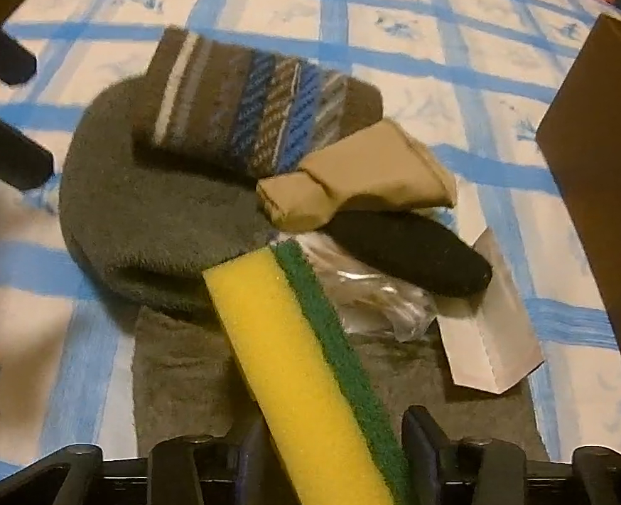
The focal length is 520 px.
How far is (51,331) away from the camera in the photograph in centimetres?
23.3

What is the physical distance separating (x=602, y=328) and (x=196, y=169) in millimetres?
252

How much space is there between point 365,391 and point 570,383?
17.9cm

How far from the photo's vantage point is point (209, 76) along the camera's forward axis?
11.25 inches

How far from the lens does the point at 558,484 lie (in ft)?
0.262

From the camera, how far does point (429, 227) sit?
0.265 m

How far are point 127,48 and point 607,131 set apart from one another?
350 millimetres

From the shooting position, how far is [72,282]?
25.0 centimetres

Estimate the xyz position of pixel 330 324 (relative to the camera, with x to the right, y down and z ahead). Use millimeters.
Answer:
(5, 20, 145)

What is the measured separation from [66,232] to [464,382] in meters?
0.213

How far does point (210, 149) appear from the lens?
271 millimetres

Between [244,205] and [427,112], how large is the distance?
174 mm

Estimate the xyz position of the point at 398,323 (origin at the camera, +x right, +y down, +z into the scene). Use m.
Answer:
(0.039, 0.032, 0.234)

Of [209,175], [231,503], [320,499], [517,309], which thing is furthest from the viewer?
[209,175]

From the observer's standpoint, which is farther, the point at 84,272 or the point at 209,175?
the point at 209,175

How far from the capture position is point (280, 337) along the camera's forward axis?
0.141 meters

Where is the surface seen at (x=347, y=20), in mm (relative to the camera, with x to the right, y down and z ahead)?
(31, -210, 449)

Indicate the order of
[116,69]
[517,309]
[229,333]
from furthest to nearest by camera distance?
1. [116,69]
2. [517,309]
3. [229,333]

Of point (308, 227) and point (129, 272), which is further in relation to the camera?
point (308, 227)

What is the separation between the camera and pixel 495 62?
44.7cm

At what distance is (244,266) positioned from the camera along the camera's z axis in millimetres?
158

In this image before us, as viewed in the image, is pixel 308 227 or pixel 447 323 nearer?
pixel 447 323

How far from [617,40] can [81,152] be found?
328 millimetres
